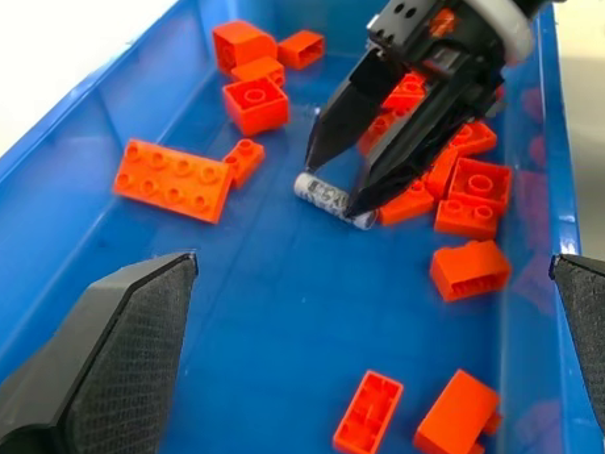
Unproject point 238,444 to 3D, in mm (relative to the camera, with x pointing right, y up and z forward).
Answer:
(-24, -81, 193)

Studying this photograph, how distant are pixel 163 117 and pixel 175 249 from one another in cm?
9.6

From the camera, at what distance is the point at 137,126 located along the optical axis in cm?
28.8

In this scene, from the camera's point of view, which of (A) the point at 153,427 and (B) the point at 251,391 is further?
(B) the point at 251,391

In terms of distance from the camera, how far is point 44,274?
236 millimetres

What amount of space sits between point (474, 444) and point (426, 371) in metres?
0.035

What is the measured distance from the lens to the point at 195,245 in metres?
0.258

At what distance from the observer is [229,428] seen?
0.646 feet

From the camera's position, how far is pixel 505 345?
211mm

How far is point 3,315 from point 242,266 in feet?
0.332

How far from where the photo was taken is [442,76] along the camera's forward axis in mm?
220

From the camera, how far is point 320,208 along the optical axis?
27.2 centimetres

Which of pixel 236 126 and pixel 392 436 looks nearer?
pixel 392 436

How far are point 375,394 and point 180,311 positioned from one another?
12.2cm

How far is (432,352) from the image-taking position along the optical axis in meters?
0.215

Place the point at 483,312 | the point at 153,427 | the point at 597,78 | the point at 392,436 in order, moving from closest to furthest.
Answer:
the point at 153,427 → the point at 392,436 → the point at 483,312 → the point at 597,78

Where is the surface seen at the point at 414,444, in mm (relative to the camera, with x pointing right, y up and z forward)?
(41, -79, 186)

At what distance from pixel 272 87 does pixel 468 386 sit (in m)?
0.201

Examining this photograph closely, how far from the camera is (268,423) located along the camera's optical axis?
19.7 cm

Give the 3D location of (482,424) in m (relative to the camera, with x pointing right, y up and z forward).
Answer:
(0.064, -0.070, 0.180)

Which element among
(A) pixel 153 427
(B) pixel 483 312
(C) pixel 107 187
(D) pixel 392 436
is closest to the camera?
(A) pixel 153 427

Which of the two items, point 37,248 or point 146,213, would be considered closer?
point 37,248
